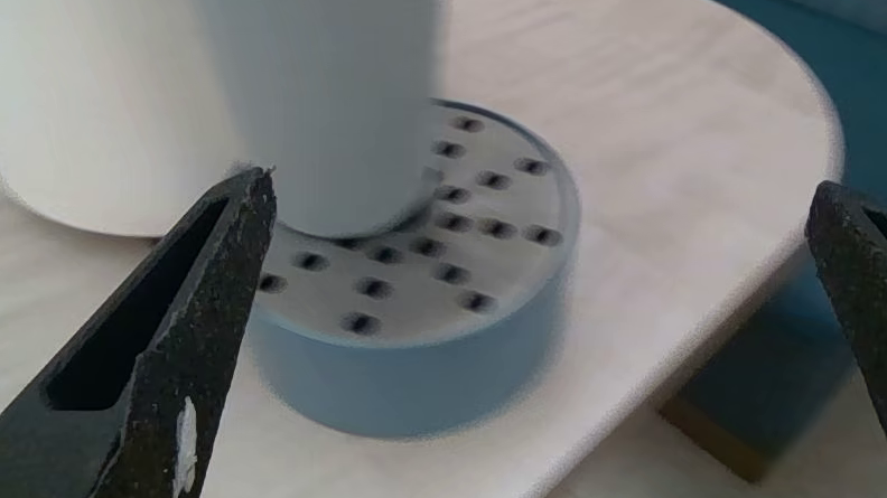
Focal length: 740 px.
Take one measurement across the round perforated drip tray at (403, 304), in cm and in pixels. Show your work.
Real size ≈ 12.4 cm
Edge pixels: (282, 398), (570, 175)
Size in the image = √((570 − 282)² + (398 − 175)²) = 364 px
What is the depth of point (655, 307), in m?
0.283
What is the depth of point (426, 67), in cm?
21.1
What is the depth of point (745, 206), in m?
0.323
